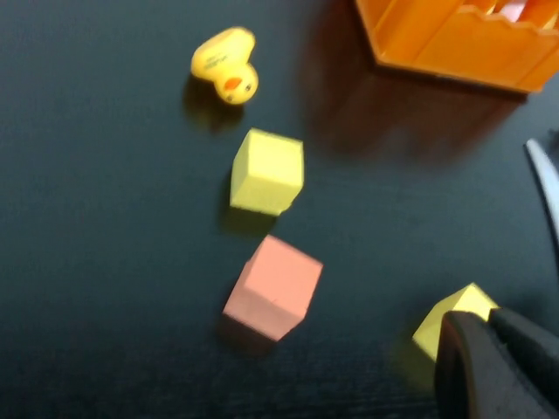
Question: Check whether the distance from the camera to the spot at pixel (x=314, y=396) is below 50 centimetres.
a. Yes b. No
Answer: a. Yes

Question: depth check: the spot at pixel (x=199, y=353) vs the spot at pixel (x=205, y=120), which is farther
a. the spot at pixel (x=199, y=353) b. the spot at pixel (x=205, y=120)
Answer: b. the spot at pixel (x=205, y=120)

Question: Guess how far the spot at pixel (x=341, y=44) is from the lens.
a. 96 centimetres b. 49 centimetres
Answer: b. 49 centimetres

